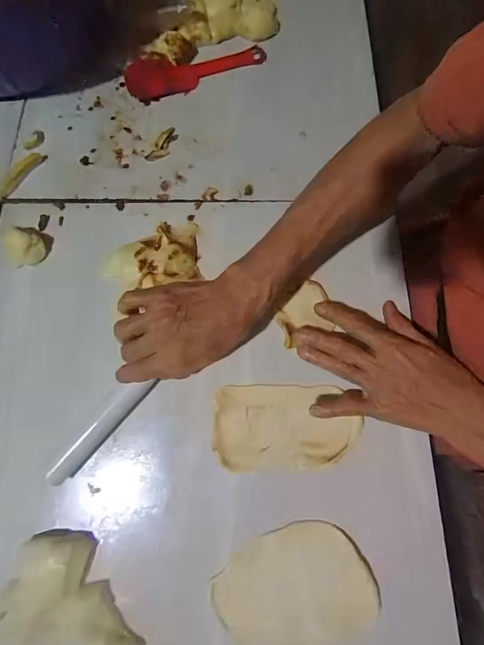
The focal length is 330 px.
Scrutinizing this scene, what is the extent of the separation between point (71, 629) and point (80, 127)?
0.541 m

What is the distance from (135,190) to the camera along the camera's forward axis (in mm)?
411

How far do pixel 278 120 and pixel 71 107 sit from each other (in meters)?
0.287

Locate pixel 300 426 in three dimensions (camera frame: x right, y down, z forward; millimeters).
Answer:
(60, 103, 352)

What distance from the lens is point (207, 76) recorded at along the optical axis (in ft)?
1.428

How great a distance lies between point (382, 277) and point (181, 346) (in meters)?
0.244

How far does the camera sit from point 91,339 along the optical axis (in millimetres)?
495

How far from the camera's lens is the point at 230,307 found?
0.295 m

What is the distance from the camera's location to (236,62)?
0.437m

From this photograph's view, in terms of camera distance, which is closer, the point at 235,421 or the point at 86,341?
the point at 235,421

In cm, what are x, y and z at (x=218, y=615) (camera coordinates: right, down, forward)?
(-2.0, 25.2, 32.2)

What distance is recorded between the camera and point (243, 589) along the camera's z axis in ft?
1.106

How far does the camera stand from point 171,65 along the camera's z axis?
42.8cm

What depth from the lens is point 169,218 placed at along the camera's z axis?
1.311 ft

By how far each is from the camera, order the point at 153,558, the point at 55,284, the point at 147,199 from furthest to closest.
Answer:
the point at 55,284 > the point at 147,199 > the point at 153,558

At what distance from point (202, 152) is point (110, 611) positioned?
493 mm

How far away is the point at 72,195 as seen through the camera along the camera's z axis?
41.0 centimetres

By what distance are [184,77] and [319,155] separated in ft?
0.733

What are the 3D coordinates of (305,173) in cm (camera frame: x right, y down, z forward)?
(8.1, -19.4, 40.5)

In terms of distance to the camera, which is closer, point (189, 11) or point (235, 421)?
point (235, 421)

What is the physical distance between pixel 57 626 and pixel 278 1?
821 millimetres

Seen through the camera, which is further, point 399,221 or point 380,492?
point 380,492

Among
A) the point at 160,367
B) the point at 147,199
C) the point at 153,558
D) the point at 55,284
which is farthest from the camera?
the point at 55,284
